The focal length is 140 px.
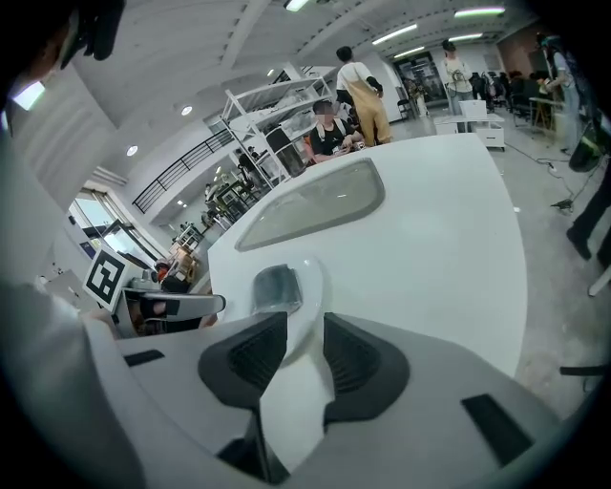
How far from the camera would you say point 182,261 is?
2.338 metres

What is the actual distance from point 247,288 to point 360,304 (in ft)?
0.570

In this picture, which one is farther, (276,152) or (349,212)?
(276,152)

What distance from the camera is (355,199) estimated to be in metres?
0.225

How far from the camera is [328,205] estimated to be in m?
0.257

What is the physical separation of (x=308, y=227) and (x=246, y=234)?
0.245 metres

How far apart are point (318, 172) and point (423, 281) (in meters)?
0.488

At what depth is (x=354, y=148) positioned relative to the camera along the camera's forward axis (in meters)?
1.305

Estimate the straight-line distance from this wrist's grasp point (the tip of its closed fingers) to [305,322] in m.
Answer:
0.026

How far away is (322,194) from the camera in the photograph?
31.5cm

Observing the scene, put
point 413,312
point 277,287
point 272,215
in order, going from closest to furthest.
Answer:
point 413,312, point 277,287, point 272,215

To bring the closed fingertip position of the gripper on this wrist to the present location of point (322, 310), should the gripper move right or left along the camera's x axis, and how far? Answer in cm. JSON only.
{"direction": "right", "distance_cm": 2.3}

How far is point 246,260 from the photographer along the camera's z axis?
0.293m

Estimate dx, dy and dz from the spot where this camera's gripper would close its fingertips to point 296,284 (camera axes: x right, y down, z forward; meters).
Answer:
(-0.002, -0.007, 0.045)

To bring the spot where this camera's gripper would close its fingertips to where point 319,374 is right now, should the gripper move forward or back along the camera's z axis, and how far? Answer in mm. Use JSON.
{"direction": "back", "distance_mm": 21}

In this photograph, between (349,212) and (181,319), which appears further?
(349,212)

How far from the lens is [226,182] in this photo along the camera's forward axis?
3087 millimetres

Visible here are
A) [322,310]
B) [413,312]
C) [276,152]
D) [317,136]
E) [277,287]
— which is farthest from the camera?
[317,136]

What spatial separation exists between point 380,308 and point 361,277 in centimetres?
3.5

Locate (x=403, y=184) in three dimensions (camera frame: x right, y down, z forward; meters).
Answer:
(0.154, -0.089, 0.192)

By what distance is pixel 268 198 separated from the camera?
24.60 inches

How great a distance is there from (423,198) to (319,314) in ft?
0.618

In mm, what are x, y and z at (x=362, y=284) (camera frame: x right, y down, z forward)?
(53, 39, 125)

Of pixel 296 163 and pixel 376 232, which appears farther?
pixel 296 163

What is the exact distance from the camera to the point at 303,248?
0.214 metres

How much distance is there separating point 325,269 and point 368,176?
22.0cm

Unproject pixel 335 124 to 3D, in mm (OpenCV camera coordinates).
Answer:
(344, -1304, 1333)
